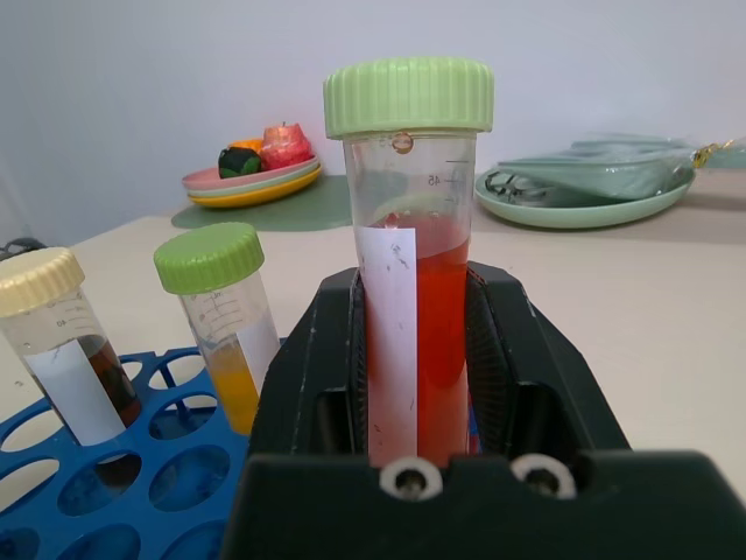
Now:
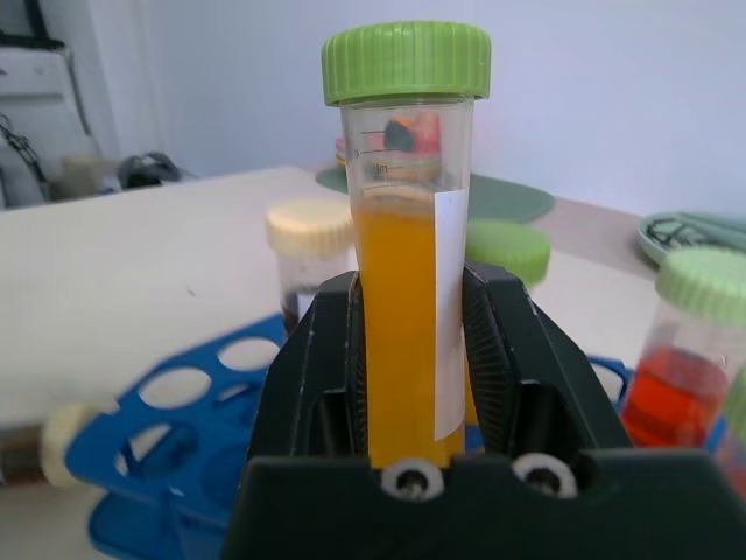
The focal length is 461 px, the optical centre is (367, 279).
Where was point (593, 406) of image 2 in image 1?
on the gripper
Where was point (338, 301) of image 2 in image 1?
on the gripper
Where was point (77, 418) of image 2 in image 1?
out of view
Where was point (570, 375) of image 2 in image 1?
on the gripper
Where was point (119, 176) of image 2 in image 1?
out of view
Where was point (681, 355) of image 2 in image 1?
hidden
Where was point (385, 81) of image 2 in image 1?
moved
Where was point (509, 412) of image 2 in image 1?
on the gripper
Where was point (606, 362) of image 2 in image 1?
hidden
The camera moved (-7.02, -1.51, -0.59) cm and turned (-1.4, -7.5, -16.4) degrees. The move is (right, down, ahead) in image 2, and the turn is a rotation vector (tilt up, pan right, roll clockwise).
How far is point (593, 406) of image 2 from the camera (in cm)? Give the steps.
Match in image 1: it moves with the camera, so can't triangulate
Depth ~ 6.2 cm
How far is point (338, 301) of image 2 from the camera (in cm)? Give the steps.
Match in image 1: it moves with the camera, so can't triangulate
Depth ~ 8.8 cm
